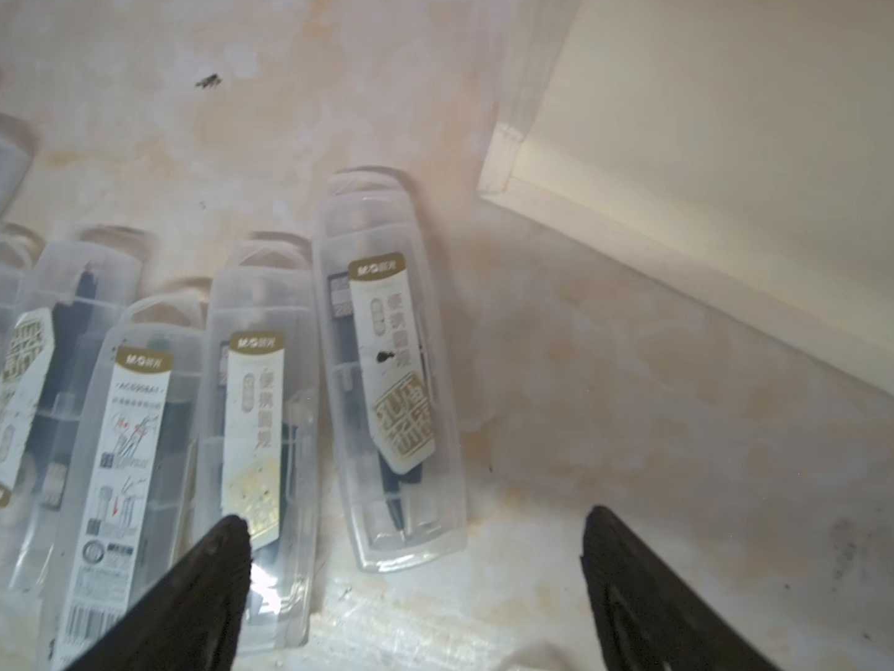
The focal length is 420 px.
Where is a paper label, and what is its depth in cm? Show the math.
Position in the image: (124, 462)
Endpoints: (84, 506), (143, 517)
Size in pixels = sqrt((143 - 84)^2 + (517 - 506)^2) = 60 px
Real size ≈ 2.4 cm
Depth = focal length * real size / size in pixels = 420 * 2.4 / 60 = 16.8 cm
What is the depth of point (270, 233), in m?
0.185
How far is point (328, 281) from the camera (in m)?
0.176
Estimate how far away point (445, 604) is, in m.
0.152
